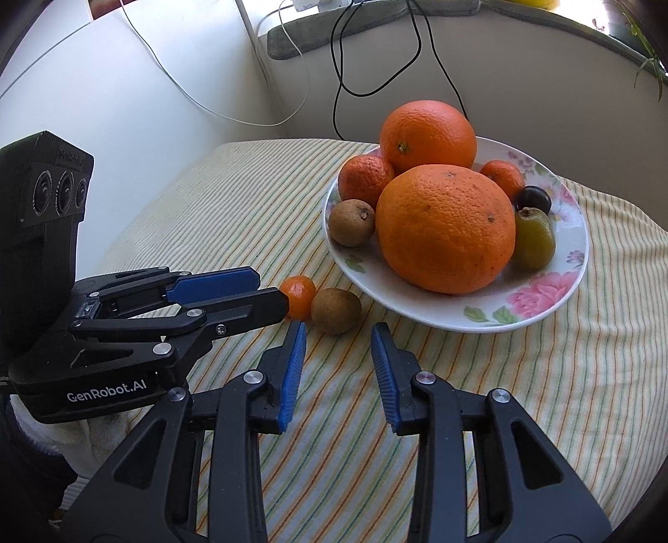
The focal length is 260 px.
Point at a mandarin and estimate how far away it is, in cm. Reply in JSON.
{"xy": [297, 295], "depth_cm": 14.3}
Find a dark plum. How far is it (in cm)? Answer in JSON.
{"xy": [533, 197], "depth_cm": 12.3}
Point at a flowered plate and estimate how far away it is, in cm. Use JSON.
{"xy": [539, 304], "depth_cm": 8.9}
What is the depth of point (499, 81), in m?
0.249
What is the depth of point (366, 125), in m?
0.444
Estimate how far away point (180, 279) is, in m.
0.130
